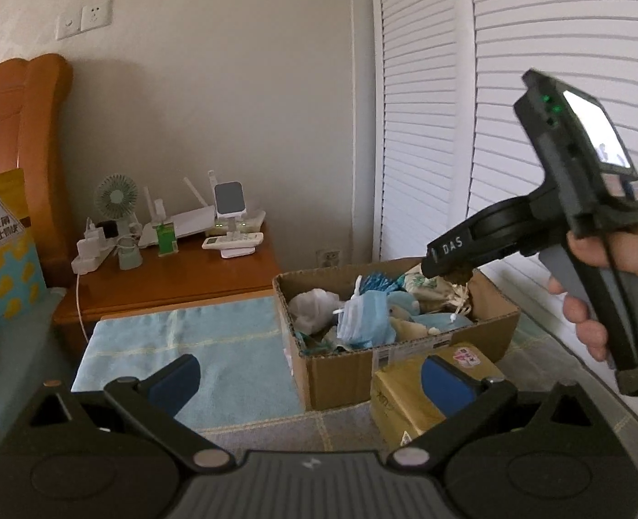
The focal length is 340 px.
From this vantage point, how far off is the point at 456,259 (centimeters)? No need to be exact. About 20 centimeters.
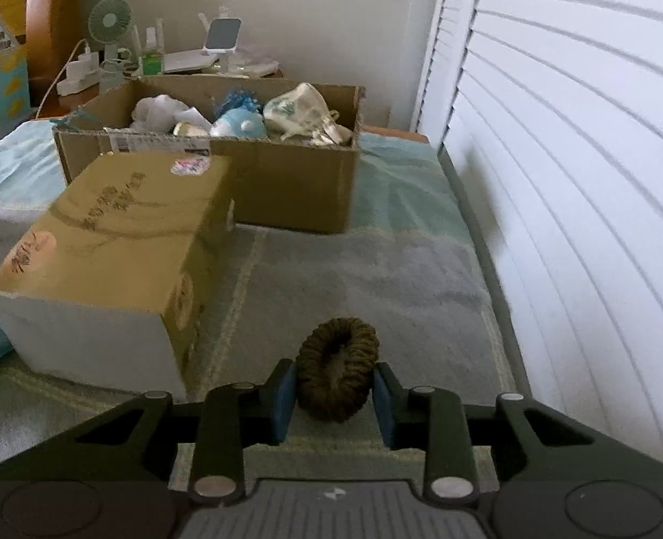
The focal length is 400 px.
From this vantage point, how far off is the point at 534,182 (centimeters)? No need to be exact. About 23 centimeters.
